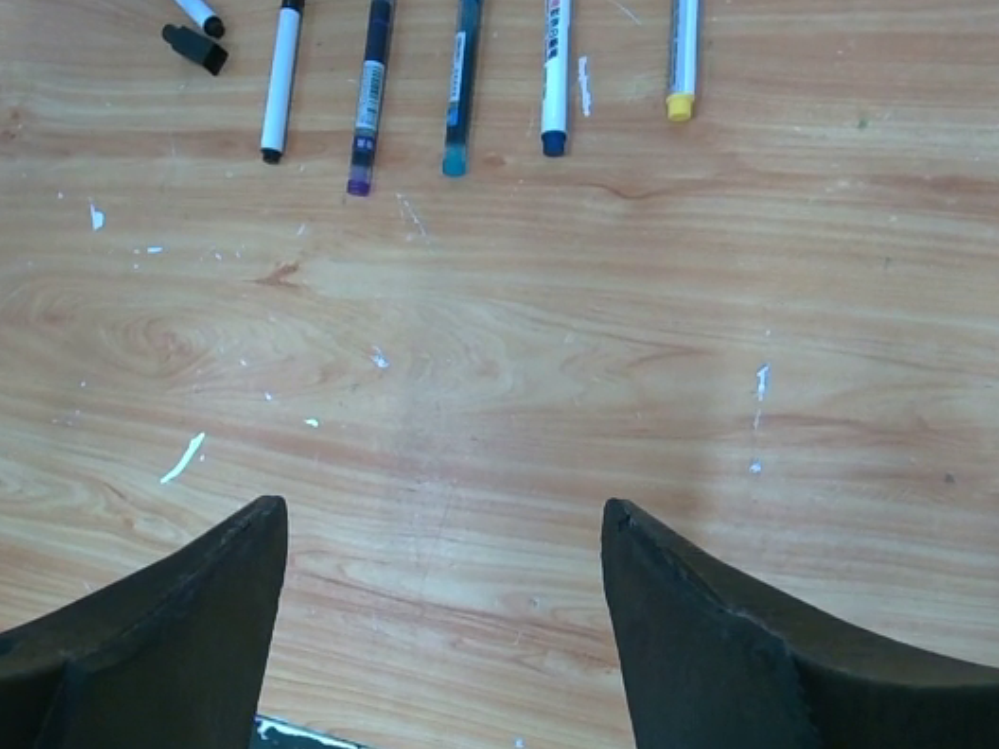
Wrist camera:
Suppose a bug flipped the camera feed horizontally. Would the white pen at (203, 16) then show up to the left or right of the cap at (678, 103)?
right
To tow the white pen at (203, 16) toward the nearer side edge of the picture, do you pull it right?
no
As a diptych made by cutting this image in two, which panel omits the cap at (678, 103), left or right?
left
